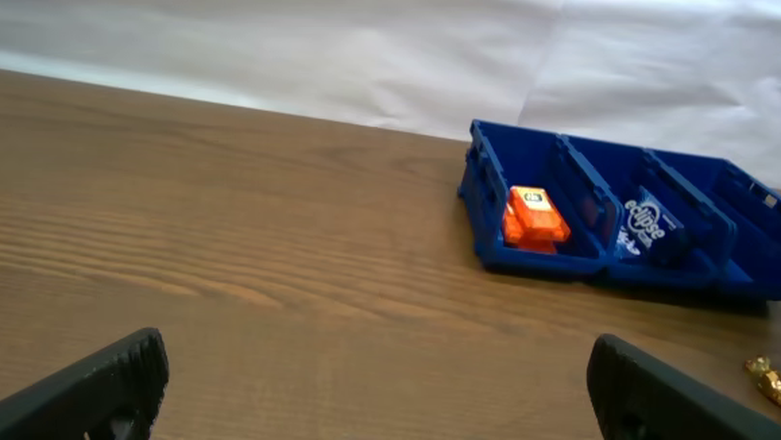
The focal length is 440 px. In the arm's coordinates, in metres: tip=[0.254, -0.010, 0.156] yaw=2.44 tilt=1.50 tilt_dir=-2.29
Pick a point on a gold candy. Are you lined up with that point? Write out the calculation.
Gold candy: at (777, 385)
Going straight down, the gripper lands: below the picture
Gap right in the picture ≈ 0.317 m
Gap up in the picture ≈ 0.155 m
Picture right, in the arm's axes = (cos(yaw), sin(yaw)) = (cos(2.44), sin(2.44)) = (-0.764, 0.645)
Picture up, in the arm's axes = (-sin(yaw), cos(yaw)) = (-0.645, -0.764)
Move = gap right · picture right + gap up · picture up = 0.317 · (-0.764, 0.645) + 0.155 · (-0.645, -0.764) = (-0.342, 0.086) m
Goal = tip + move = (0.254, -0.010) + (-0.342, 0.086) = (-0.088, 0.076) m
Length of the move = √((-0.342)² + 0.086²) = 0.353 m
Lined up (within 0.02 m)? 0.353 ≥ 0.02, so no
